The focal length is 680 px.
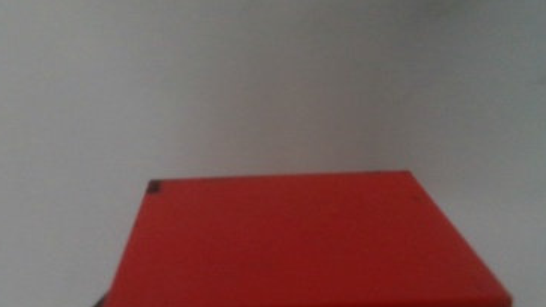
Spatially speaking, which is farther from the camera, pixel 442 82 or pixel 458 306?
pixel 442 82

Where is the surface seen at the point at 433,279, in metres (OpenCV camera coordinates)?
(0.024, 0.019, 0.102)

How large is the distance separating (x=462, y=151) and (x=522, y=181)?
0.018m

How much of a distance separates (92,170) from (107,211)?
11 millimetres

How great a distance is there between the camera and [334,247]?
11.4cm

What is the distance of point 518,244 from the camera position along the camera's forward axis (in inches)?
7.08

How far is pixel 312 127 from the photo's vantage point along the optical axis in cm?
16.9

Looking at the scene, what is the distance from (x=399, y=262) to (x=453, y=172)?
7.2 centimetres

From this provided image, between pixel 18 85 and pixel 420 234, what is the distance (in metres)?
0.100

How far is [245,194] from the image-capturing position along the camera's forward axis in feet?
0.448

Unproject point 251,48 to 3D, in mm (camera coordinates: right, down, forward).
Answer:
(-5, -25, 163)

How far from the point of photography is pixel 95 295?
176 mm

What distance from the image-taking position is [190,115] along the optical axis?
0.166 m

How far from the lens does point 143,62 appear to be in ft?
0.532

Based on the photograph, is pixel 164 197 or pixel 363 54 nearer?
pixel 164 197

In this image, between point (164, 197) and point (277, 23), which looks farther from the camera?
point (277, 23)

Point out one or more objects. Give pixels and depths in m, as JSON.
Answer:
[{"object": "red cube", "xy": [303, 288], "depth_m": 0.099}]

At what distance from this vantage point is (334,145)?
0.558 feet
